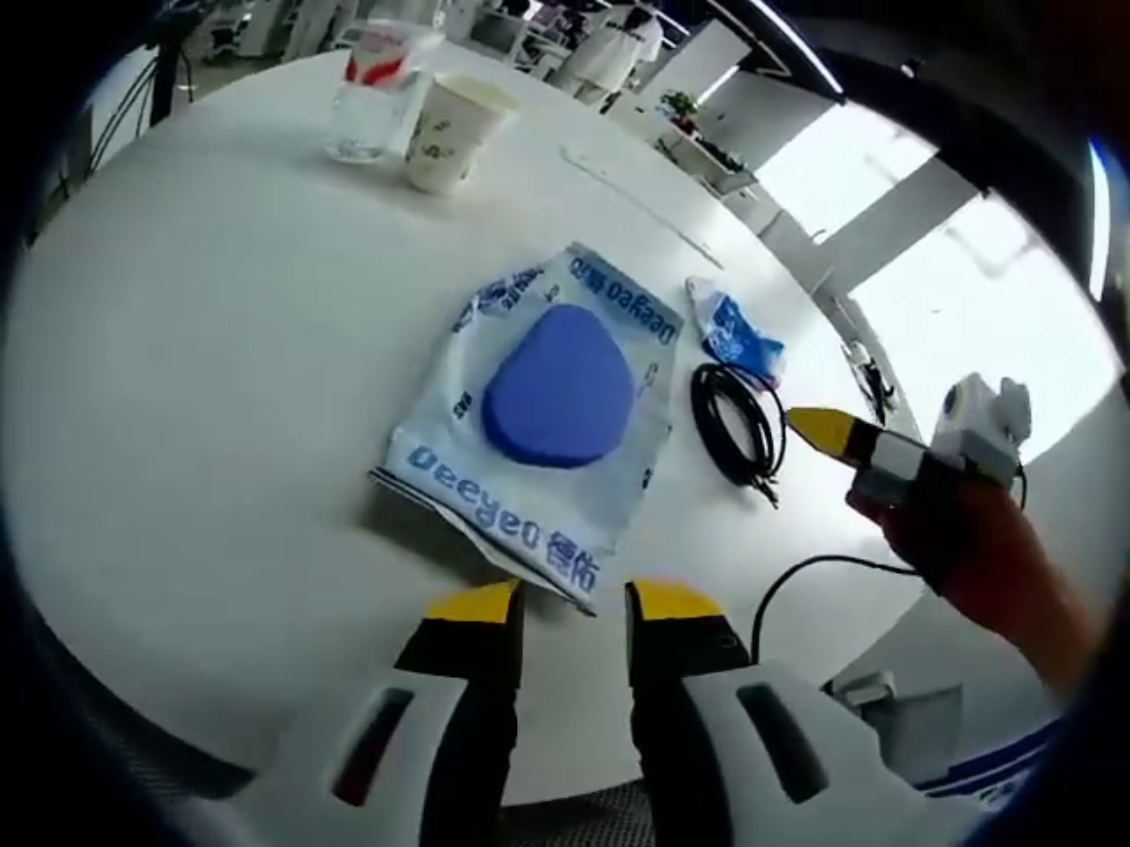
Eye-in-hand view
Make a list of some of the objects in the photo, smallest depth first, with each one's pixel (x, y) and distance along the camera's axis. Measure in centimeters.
1. white wet wipes package: [557, 530]; 14.5 cm
2. white paper cup: [459, 115]; 15.9 cm
3. blue rounded sponge: [564, 397]; 18.6 cm
4. coiled black cable: [758, 470]; 25.5 cm
5. small blue plastic packet: [726, 334]; 34.8 cm

